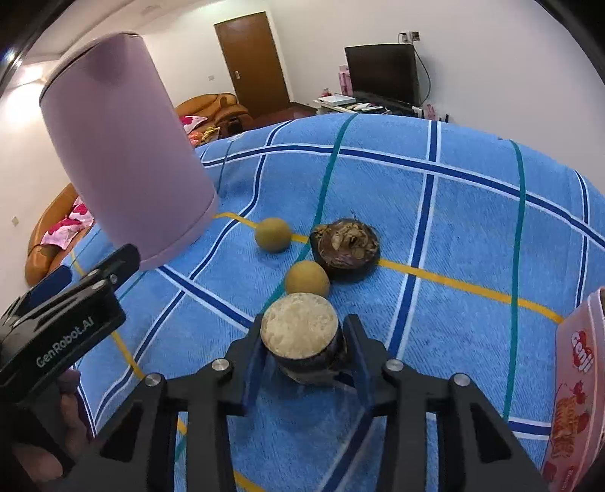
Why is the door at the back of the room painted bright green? It isn't green; it's brown.
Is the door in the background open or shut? The door in the background is shut.
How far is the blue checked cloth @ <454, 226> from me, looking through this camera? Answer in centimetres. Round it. 14 centimeters.
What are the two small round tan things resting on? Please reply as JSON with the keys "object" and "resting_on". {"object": "two small round tan things", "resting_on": "blue checked cloth"}
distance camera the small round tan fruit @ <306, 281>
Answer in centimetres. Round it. 13 centimeters.
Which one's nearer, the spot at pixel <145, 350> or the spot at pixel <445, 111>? The spot at pixel <145, 350>.
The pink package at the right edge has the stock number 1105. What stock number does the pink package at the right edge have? The pink package's stock number is 1105.
